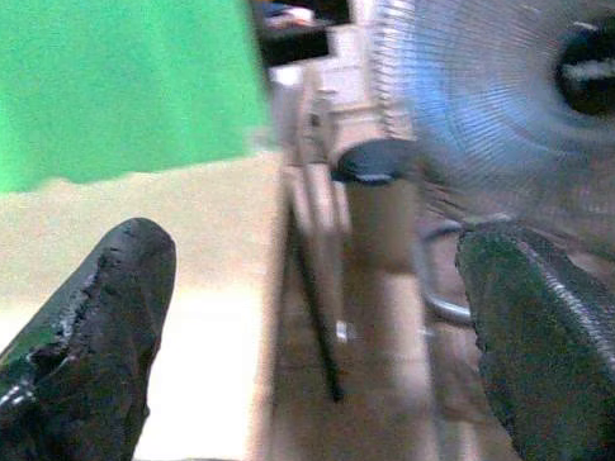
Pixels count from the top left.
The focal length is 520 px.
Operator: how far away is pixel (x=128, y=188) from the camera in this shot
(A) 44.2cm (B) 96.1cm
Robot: A
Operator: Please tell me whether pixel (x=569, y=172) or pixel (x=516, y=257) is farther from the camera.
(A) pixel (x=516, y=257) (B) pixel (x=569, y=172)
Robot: B
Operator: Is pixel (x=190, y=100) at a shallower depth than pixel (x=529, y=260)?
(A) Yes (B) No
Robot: B
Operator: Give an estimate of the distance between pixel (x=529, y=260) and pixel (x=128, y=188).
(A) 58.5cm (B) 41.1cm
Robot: B
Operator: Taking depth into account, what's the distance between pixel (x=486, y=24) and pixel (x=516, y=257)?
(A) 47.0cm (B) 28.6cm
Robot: A
